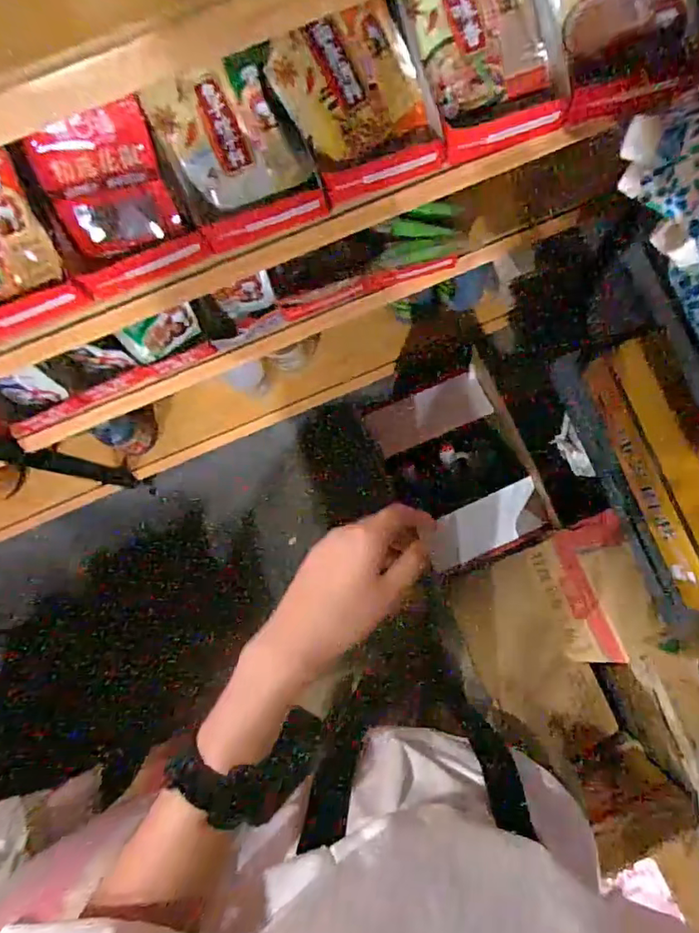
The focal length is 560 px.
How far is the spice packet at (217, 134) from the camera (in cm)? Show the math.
Edge pixels: (207, 68), (263, 204)
Actual span ≈ 17.0 cm
Span in pixels = sqrt((263 - 207)^2 + (204 - 68)^2) = 147 px
Distance from the camera = focal length * actual span / span in pixels = 560 * 17.0 / 147 = 64.8 cm
